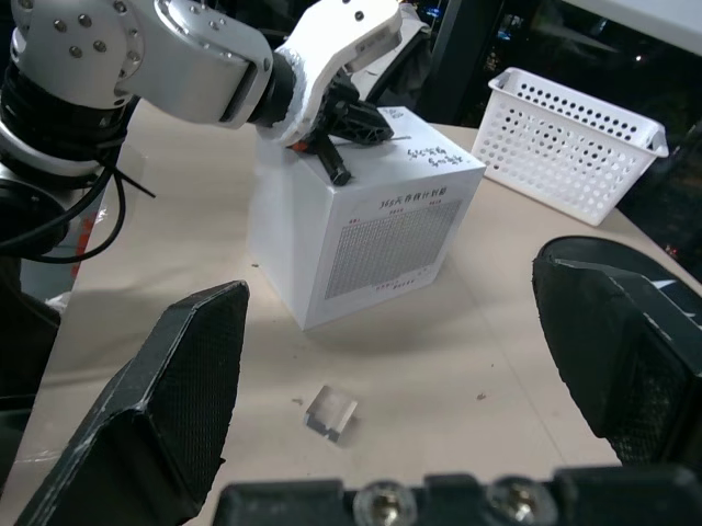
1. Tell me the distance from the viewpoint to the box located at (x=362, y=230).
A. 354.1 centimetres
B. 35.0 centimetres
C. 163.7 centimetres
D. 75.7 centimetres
B. 35.0 centimetres
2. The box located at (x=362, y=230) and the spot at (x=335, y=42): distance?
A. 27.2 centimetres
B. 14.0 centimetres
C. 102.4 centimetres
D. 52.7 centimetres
B. 14.0 centimetres
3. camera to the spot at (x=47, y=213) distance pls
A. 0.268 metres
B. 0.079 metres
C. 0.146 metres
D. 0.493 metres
A. 0.268 metres
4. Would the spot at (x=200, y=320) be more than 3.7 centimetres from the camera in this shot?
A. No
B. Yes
B. Yes
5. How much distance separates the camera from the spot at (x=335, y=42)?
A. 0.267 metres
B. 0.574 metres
A. 0.267 metres
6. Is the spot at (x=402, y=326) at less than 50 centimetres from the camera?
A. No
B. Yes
B. Yes
